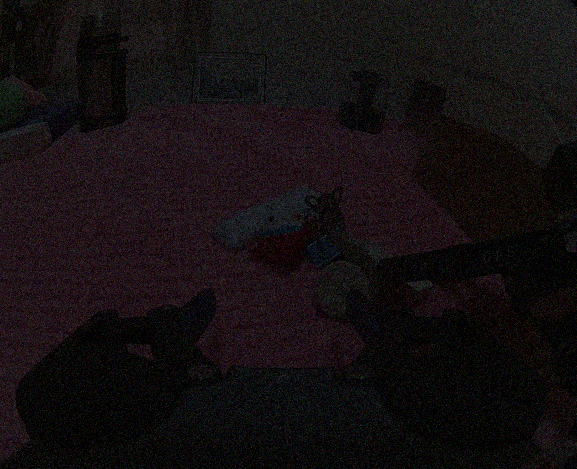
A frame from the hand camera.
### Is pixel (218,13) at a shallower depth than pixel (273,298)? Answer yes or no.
no

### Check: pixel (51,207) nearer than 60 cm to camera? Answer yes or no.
yes

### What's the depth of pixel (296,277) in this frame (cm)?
~23.7 cm

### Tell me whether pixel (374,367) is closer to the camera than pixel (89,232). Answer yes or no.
yes

